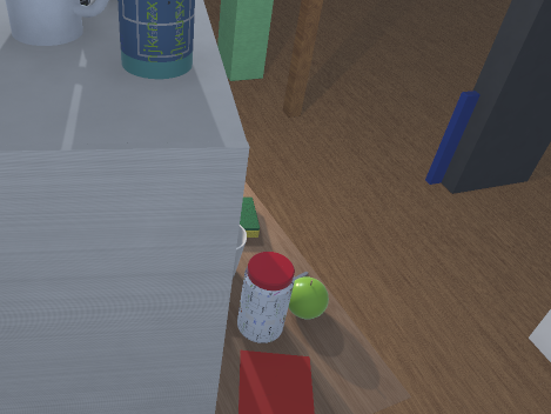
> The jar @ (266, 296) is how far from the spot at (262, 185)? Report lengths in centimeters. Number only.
188.8
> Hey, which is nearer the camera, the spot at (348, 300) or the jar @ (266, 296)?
jar @ (266, 296)
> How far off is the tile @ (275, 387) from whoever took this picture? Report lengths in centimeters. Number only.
75.3
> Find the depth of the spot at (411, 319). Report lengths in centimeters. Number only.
207.5
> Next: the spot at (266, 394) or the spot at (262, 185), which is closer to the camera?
spot at (266, 394)
